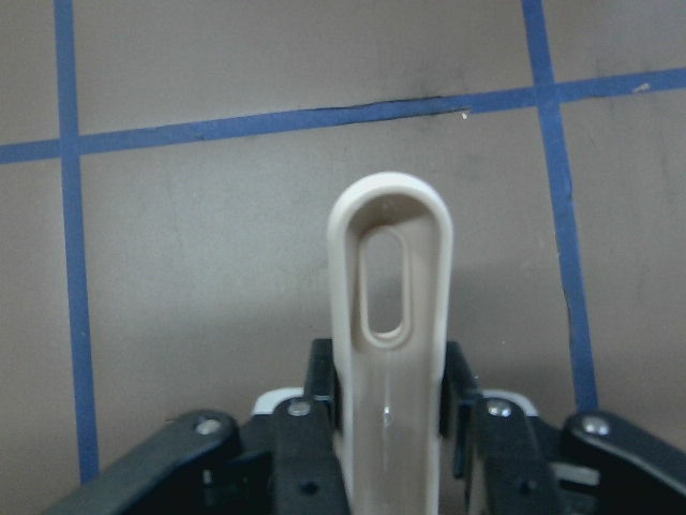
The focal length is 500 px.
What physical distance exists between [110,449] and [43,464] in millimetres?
36

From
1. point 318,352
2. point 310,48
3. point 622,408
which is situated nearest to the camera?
point 318,352

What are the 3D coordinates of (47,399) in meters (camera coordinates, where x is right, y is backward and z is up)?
(-0.153, -0.252, -0.073)

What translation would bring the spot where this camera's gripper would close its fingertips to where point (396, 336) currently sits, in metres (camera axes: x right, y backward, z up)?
(0.003, -0.001, 0.013)

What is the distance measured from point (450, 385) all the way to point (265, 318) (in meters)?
0.13

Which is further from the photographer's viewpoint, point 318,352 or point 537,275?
point 537,275

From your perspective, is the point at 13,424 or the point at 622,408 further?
the point at 13,424

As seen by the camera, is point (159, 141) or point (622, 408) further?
point (159, 141)

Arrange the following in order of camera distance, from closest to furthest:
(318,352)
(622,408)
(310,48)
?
(318,352)
(622,408)
(310,48)

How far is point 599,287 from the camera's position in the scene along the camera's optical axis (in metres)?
0.23

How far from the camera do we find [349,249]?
140mm

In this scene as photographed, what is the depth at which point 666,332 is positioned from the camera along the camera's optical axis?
231mm

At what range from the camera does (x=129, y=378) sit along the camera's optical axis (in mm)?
249

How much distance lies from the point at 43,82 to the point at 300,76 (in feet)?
0.45

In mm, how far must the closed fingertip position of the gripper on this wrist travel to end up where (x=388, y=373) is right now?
2

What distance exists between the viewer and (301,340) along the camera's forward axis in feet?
0.80

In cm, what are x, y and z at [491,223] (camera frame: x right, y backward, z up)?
(6.7, -24.0, 1.5)

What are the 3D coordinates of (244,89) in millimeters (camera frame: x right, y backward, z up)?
(-54, -253, 84)

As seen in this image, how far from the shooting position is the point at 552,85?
9.47 inches

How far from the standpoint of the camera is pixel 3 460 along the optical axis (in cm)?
25.2

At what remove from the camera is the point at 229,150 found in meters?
0.25

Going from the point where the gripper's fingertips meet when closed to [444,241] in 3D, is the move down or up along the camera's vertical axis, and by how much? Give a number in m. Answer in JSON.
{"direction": "up", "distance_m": 0.042}

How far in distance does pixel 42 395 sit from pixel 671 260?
0.31m

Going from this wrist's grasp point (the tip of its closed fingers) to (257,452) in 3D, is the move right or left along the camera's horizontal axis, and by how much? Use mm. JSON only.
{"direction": "left", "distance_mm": 31}

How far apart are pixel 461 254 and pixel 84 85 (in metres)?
0.21

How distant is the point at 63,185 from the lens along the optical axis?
0.26 meters

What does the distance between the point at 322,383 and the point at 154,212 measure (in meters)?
0.17
